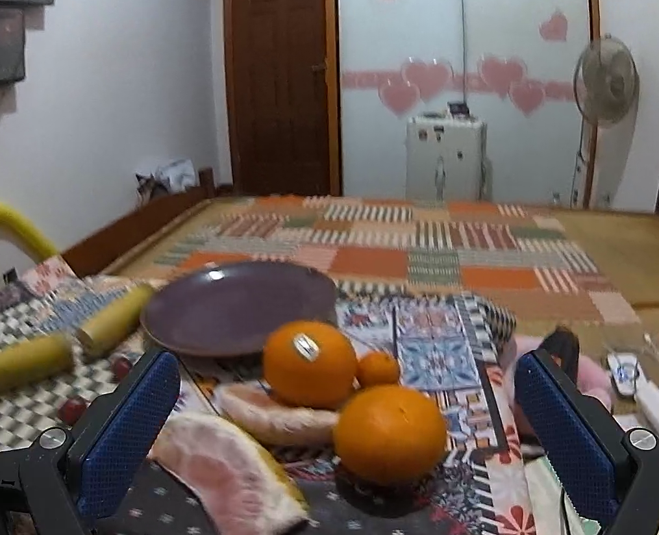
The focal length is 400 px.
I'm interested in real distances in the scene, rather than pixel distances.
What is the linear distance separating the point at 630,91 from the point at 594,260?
1097 mm

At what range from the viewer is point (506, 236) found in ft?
3.514

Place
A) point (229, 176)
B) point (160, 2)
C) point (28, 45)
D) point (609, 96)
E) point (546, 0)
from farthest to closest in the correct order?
point (229, 176), point (160, 2), point (546, 0), point (609, 96), point (28, 45)

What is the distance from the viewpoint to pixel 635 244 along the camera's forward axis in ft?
3.204

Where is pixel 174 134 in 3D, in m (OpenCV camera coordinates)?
(-0.978, -0.816, 2.286)

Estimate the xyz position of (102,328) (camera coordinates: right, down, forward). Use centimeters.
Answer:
(-21.3, 6.0, 33.2)

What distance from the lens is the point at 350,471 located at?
223 mm

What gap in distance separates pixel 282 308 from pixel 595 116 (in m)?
1.745

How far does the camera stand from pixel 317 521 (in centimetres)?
18.8

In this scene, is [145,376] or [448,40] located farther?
[448,40]

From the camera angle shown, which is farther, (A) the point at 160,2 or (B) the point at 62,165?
(A) the point at 160,2

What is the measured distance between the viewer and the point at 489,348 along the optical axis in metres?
0.323

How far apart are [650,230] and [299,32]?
246.5 centimetres

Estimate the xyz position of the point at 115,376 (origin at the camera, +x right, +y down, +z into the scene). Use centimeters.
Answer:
(-18.6, 9.7, 30.5)

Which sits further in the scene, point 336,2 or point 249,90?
point 249,90

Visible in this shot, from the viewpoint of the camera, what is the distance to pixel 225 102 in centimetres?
276.5

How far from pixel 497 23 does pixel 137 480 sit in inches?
91.44

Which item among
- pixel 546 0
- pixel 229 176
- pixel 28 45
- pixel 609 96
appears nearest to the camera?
pixel 28 45

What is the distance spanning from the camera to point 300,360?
253 millimetres

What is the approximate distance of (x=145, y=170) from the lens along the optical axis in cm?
202.3

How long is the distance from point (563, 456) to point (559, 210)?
57.54 inches

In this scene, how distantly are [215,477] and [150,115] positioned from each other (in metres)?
2.255

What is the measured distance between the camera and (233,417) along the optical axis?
0.239m
